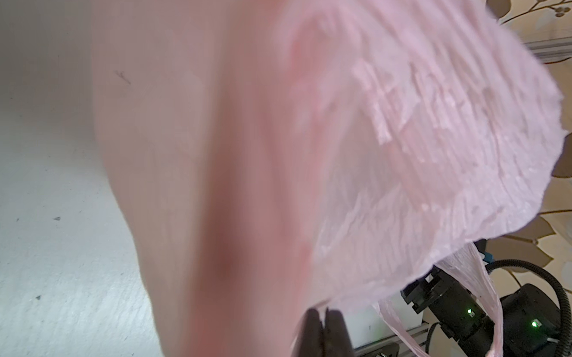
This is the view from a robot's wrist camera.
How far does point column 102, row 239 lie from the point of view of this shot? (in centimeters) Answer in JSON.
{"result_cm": 21.5}

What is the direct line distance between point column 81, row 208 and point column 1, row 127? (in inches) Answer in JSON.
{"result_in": 2.2}

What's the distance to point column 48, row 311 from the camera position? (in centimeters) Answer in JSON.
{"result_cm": 20.1}

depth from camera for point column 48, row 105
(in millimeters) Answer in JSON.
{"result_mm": 187}

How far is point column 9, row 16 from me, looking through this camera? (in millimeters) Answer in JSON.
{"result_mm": 172}

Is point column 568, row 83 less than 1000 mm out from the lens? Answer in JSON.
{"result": true}

